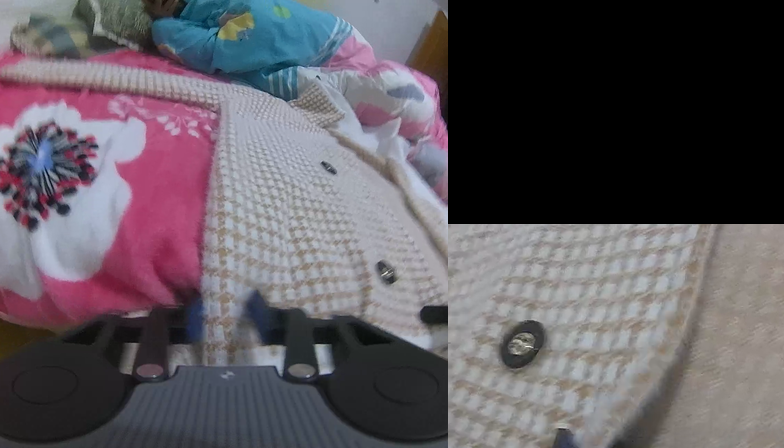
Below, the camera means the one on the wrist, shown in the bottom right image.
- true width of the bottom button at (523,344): 2.5 cm
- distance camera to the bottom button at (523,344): 19.0 cm
